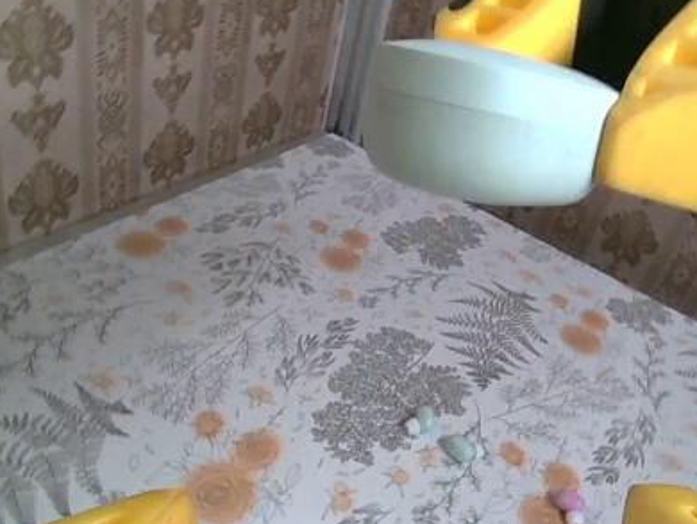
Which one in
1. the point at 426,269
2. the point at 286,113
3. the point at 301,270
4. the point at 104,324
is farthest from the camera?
the point at 286,113

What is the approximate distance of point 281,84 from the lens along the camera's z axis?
0.824 m

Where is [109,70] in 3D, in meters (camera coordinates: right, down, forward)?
(-0.205, -0.165, 0.616)

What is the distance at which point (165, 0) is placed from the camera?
0.627 m

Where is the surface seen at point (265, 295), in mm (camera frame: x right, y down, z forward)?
(-70, 29, 604)

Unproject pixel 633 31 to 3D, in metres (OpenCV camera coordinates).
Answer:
(0.083, -0.067, 0.196)

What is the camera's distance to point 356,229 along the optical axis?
71.8 centimetres

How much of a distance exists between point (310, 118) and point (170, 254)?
1.150ft

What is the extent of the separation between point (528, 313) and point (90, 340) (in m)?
0.385

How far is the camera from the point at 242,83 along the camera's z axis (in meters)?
0.765

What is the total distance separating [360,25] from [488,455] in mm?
563

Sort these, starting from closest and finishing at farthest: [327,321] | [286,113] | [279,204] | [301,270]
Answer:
[327,321], [301,270], [279,204], [286,113]

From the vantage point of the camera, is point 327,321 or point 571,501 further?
point 327,321

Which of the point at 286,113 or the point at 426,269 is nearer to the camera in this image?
the point at 426,269

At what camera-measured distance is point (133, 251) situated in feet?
2.036

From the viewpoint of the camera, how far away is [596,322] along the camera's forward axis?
66.6 centimetres

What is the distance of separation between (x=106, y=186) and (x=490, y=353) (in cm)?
39.1

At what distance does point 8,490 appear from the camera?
1.369 ft

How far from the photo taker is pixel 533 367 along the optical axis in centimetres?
59.5

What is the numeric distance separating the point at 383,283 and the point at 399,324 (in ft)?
0.186

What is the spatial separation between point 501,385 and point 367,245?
20.5 cm

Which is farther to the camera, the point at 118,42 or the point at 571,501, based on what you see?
the point at 118,42

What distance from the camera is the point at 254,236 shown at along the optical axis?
26.43 inches
